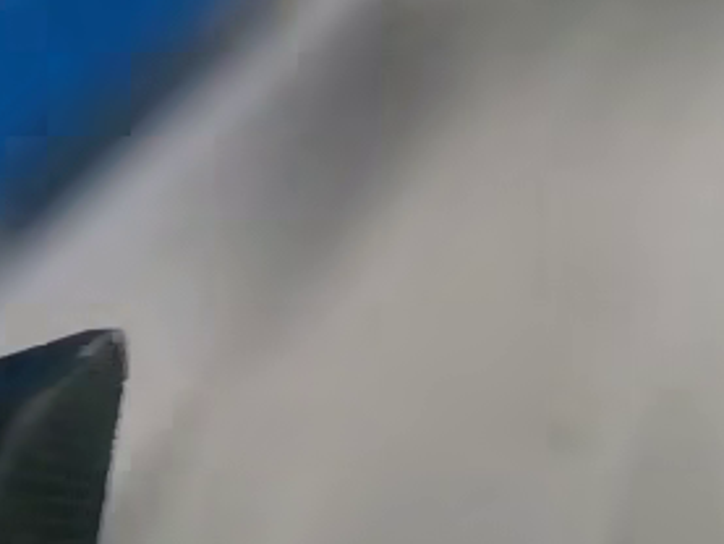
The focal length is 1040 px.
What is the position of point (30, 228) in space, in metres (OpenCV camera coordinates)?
(-0.057, -0.007, 0.179)

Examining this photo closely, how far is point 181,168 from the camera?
192mm

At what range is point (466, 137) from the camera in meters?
0.203

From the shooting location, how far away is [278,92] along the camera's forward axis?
20.9 cm

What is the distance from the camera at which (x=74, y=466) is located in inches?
3.32

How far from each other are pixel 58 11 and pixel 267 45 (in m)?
0.059

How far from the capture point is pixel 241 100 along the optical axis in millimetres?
207

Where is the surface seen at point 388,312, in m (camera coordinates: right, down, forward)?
(0.004, 0.007, 0.168)

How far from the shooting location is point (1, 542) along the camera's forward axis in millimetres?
70

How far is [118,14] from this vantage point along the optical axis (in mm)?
181

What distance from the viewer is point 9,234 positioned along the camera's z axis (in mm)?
177

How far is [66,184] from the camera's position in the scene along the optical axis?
7.37 inches

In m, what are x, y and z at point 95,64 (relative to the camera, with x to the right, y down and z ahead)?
(-0.045, -0.035, 0.176)
